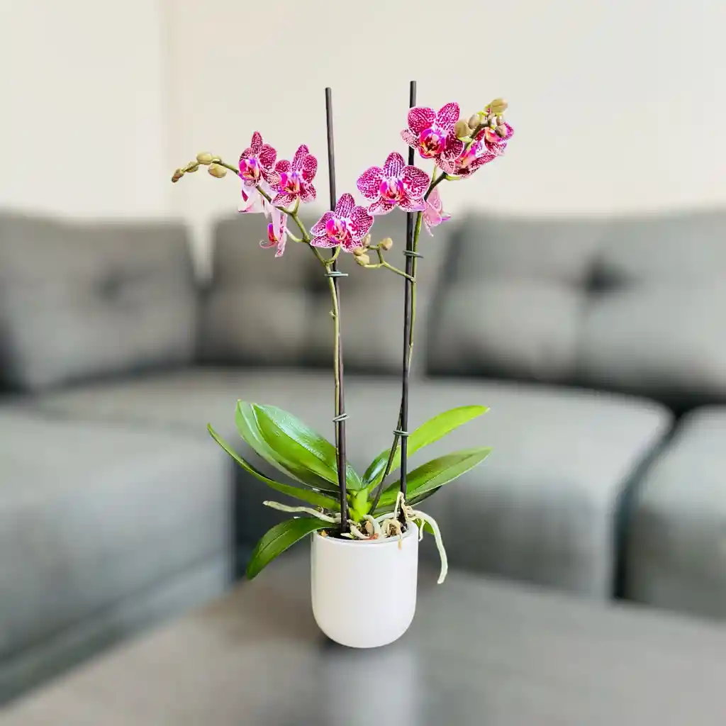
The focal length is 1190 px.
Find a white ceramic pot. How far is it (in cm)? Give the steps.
Pixel: (364, 588)
Edge pixels: (332, 639), (410, 522)
Apparent span = √((410 - 332)² + (639 - 522)²) = 141 px
Physical span ≈ 14.1 cm
Distance from the camera = focal length × physical span / apparent span = 1190 × 14.1 / 141 = 119.0 cm
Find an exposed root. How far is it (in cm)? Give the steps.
Pixel: (303, 510)
Edge pixels: (262, 503), (339, 520)
Apparent span = √((339 - 262)² + (520 - 503)²) = 79 px
Physical span ≈ 8.3 cm
Distance from the camera = focal length × physical span / apparent span = 1190 × 8.3 / 79 = 125.0 cm
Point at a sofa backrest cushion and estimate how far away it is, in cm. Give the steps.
Pixel: (256, 298)
Edge pixels: (253, 215), (258, 364)
Apparent span = √((258 - 253)² + (364 - 215)²) = 149 px
Physical span ≈ 34.8 cm
Distance from the camera = focal length × physical span / apparent span = 1190 × 34.8 / 149 = 277.9 cm
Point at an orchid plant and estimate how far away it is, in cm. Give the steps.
Pixel: (354, 235)
Edge pixels: (335, 536), (412, 86)
Apparent span = √((412 - 335)² + (536 - 86)²) = 457 px
Physical span ≈ 45.8 cm
Distance from the camera = focal length × physical span / apparent span = 1190 × 45.8 / 457 = 119.3 cm
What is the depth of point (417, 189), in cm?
111.9
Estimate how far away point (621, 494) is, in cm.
169.3
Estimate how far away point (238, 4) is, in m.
3.50
